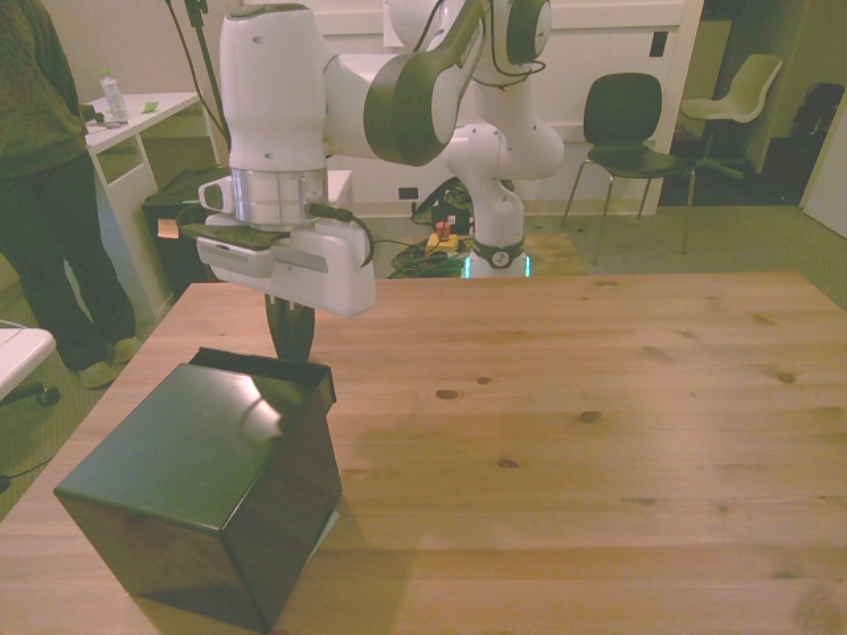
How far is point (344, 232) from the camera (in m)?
0.451
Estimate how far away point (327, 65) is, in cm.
48.0
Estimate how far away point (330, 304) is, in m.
0.468
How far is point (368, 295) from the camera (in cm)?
47.1
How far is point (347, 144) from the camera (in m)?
0.495
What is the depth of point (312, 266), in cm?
46.7
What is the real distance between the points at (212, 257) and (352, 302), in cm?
18.7
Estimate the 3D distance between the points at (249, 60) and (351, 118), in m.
0.098
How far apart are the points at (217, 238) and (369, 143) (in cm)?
18.6
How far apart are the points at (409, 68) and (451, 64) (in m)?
0.060
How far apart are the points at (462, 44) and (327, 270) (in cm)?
26.3
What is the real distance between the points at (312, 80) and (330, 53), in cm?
7.3
